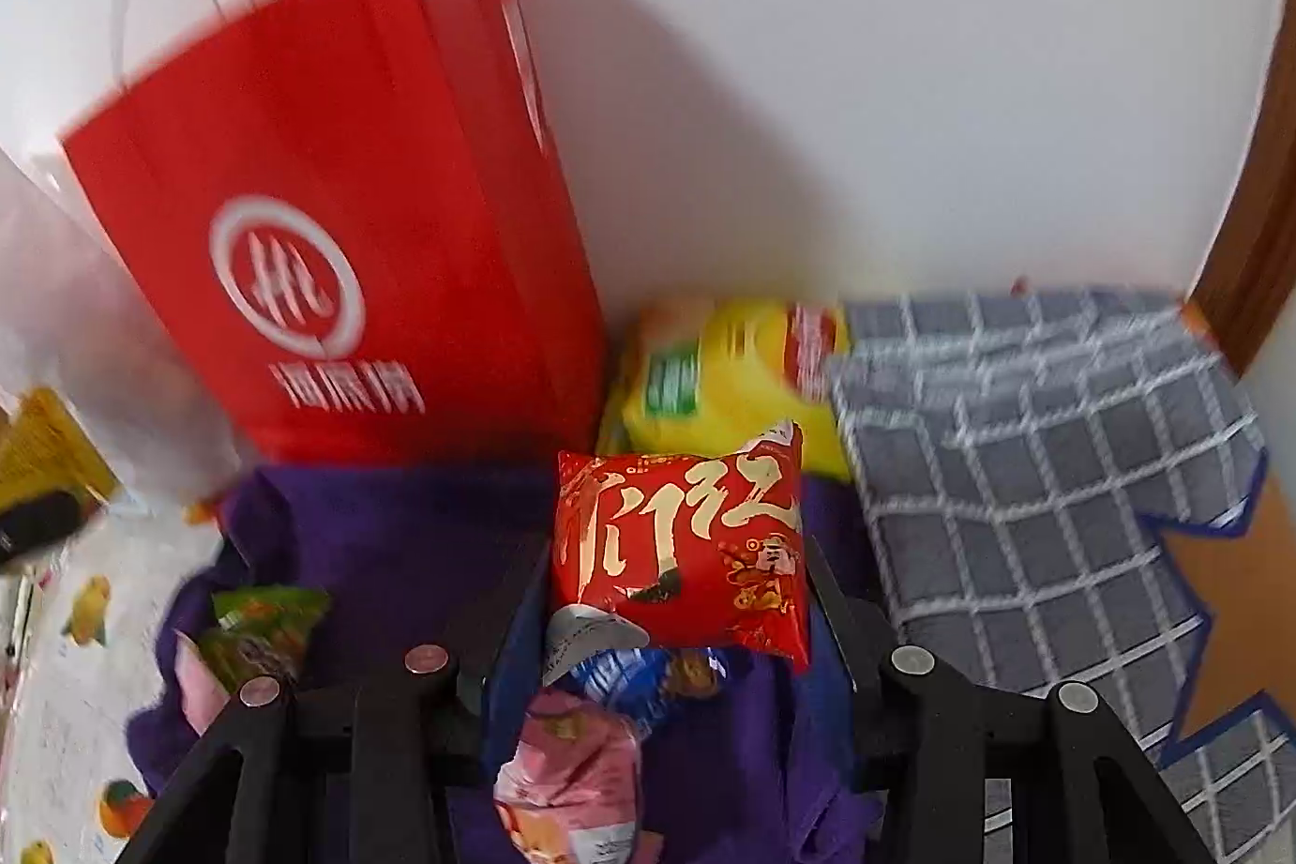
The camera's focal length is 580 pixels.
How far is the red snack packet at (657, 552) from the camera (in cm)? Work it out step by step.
Real size ≈ 4.6 cm
Endpoints: (552, 557), (802, 546)
Size in pixels = √((802 - 552)² + (557 - 546)²) = 250 px
Distance from the camera = focal length × real size / size in pixels = 580 × 4.6 / 250 = 10.7 cm
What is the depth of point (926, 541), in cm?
20.2
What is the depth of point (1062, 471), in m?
0.239
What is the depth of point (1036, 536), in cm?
22.4
